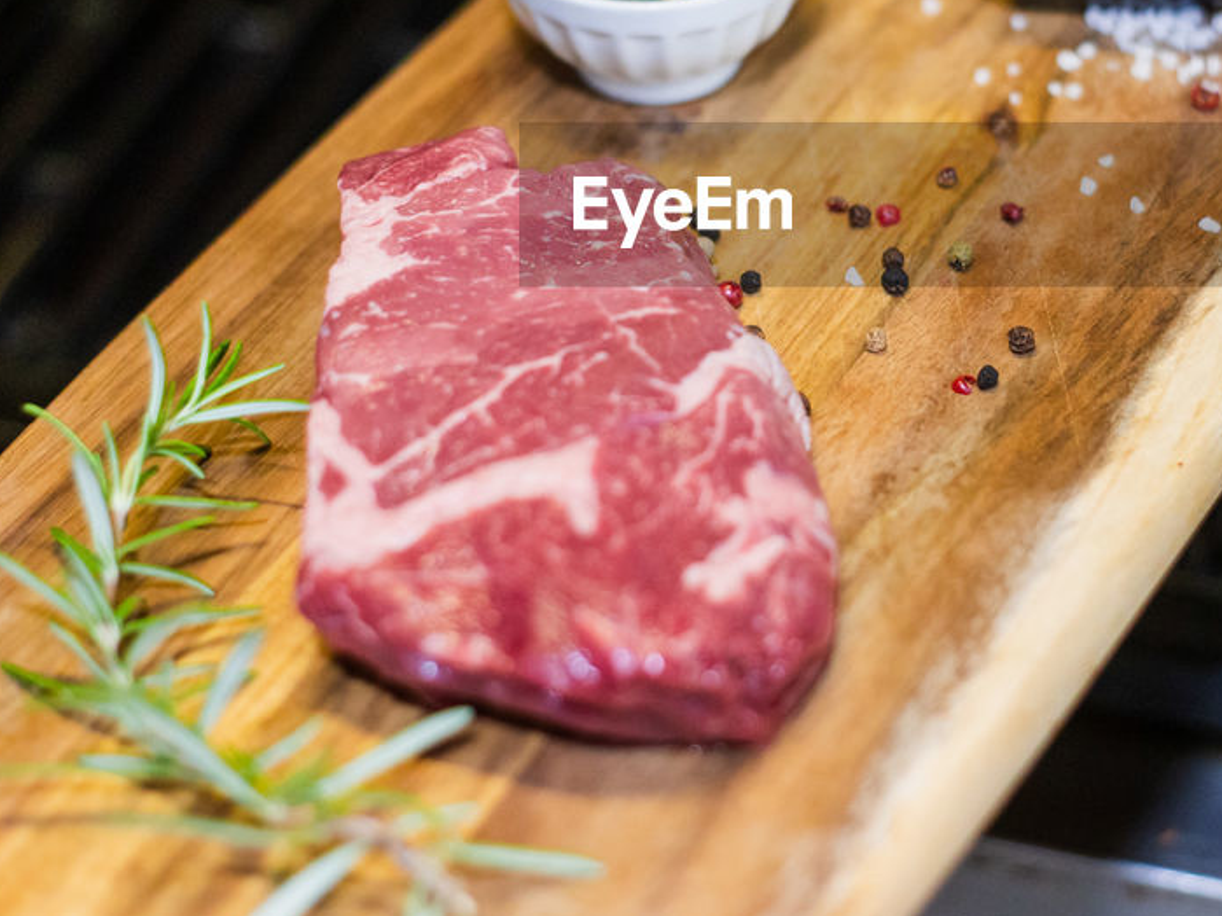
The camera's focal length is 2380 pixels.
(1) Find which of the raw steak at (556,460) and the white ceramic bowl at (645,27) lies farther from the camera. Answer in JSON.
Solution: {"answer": "white ceramic bowl"}
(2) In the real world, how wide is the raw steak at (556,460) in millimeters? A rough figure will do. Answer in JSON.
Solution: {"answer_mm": 108}
